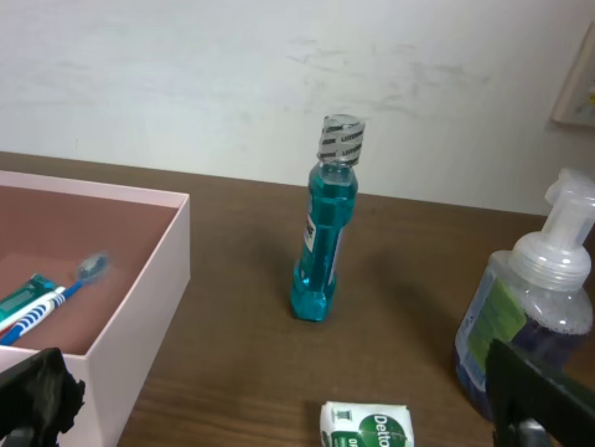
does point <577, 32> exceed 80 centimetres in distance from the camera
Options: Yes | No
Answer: No
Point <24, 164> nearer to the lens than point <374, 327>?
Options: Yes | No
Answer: No
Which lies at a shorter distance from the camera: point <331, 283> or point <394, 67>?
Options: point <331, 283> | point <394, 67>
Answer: point <331, 283>
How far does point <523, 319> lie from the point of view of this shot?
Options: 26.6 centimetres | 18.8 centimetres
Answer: 26.6 centimetres
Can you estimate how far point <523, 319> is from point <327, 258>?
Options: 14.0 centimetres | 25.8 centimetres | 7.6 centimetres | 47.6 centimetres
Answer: 14.0 centimetres
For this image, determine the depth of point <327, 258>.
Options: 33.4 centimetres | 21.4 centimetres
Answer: 33.4 centimetres
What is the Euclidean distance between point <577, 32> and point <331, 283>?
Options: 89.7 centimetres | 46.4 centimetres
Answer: 46.4 centimetres
